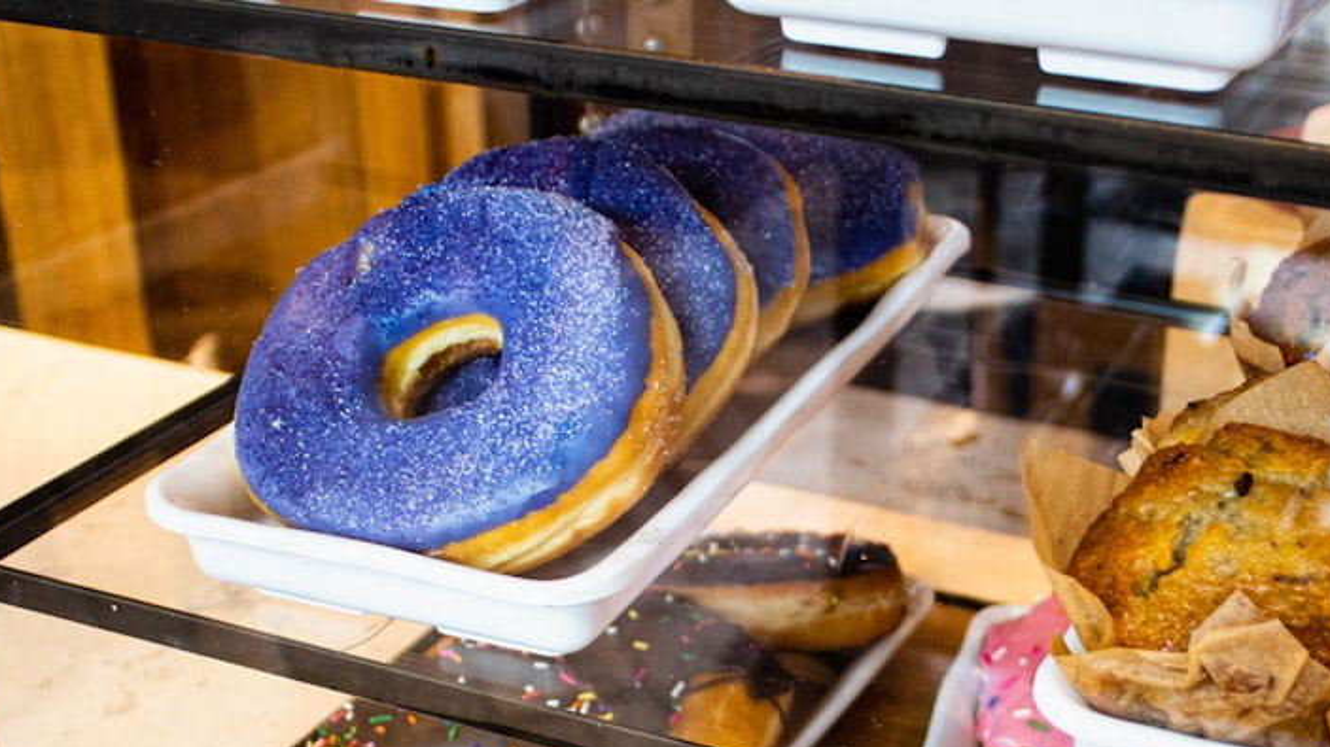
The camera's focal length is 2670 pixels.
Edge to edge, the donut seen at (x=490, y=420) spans 99 mm.
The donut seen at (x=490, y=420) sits 577 mm from the camera.
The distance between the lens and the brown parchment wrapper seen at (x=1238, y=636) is 526 mm.
